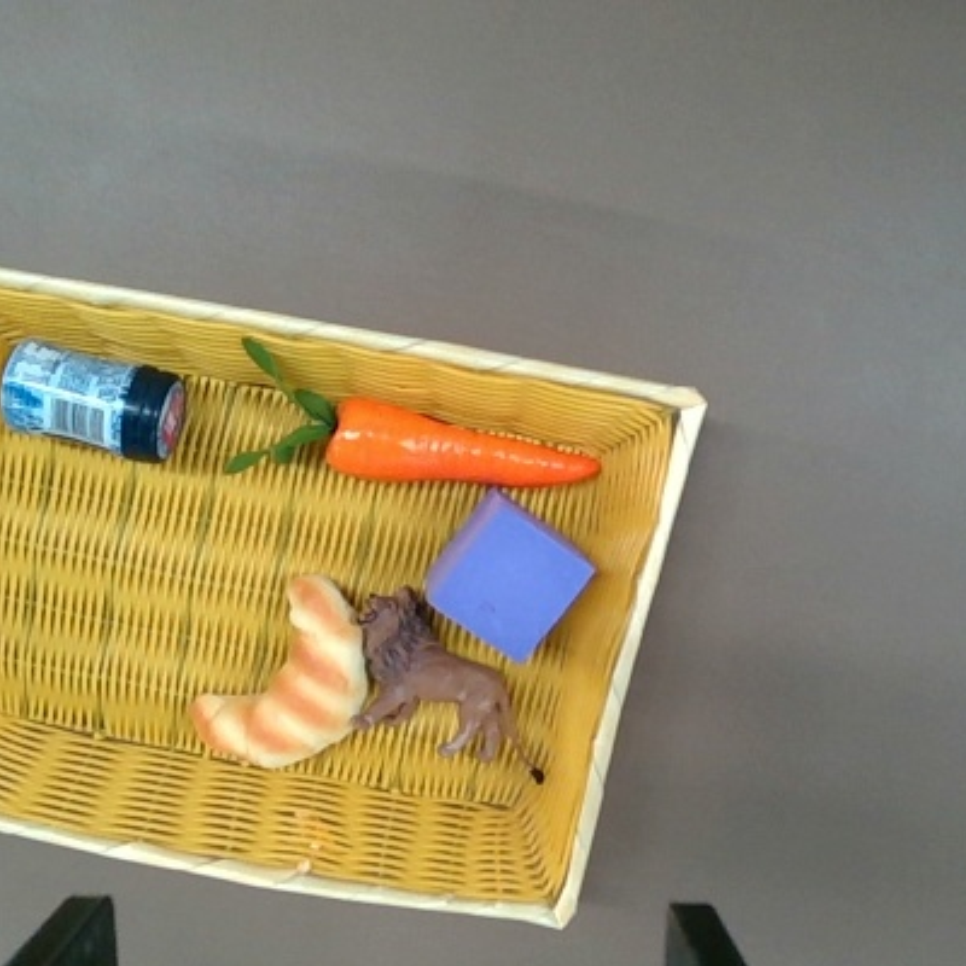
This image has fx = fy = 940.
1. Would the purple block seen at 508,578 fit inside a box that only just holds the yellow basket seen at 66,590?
Yes.
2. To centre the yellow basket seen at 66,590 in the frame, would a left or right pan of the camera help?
Left.
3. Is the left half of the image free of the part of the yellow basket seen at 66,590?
No.
